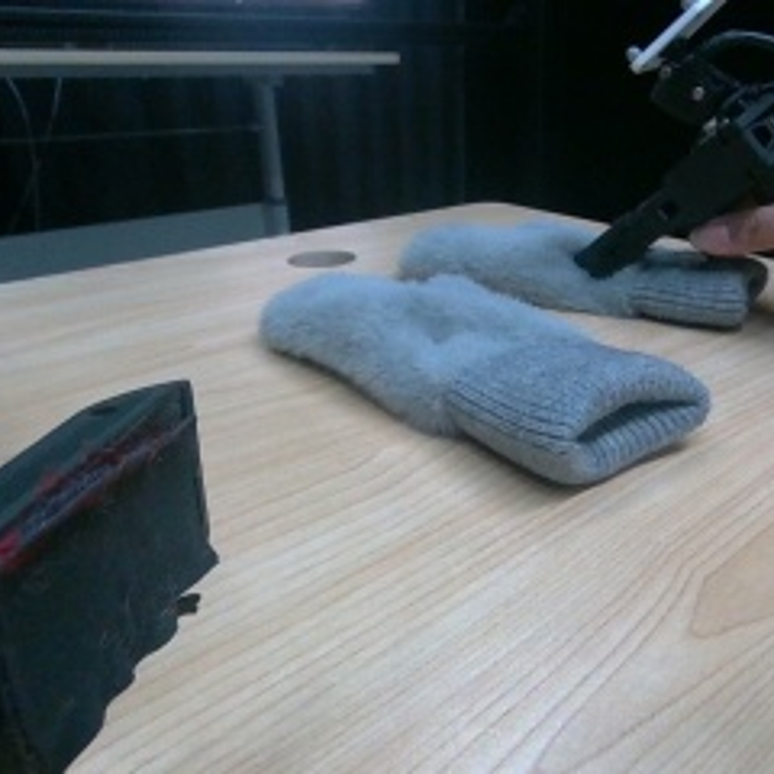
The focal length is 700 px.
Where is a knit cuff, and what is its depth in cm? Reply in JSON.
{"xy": [575, 407], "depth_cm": 23.6}
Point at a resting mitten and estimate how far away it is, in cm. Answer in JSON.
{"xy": [469, 362], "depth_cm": 27.3}
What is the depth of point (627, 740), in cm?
15.2
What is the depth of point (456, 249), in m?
0.436
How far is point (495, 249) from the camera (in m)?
0.429
